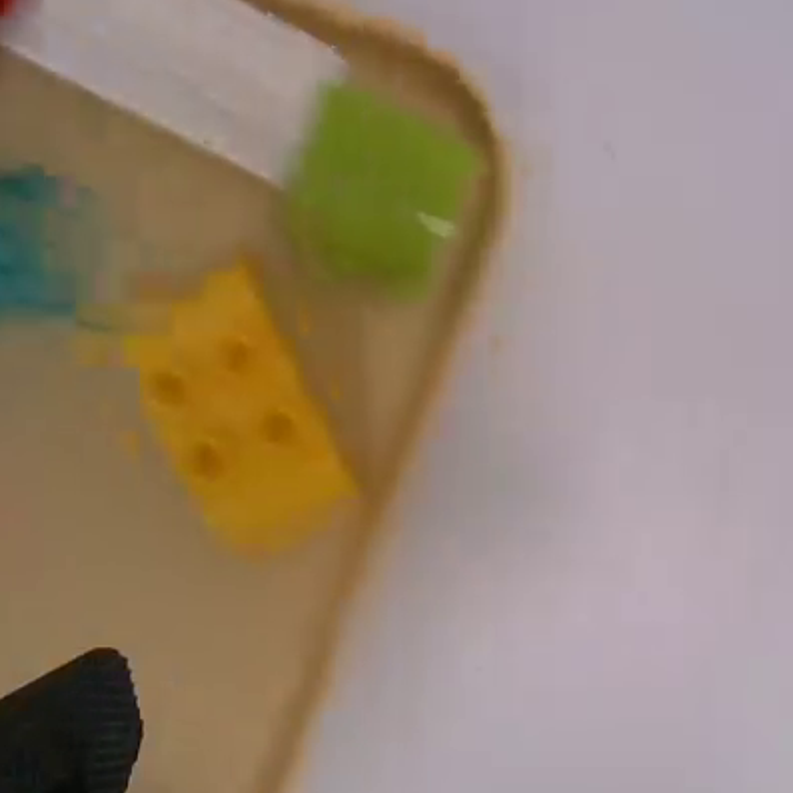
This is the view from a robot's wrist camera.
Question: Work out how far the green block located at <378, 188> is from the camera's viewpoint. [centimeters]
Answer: 15.9 centimeters

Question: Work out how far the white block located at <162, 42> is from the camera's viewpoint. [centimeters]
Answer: 16.5 centimeters

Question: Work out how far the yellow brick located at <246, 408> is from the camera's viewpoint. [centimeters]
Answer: 16.3 centimeters

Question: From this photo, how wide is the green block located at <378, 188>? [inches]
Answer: 1.4 inches

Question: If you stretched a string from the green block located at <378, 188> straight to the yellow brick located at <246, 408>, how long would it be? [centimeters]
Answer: 5.3 centimeters

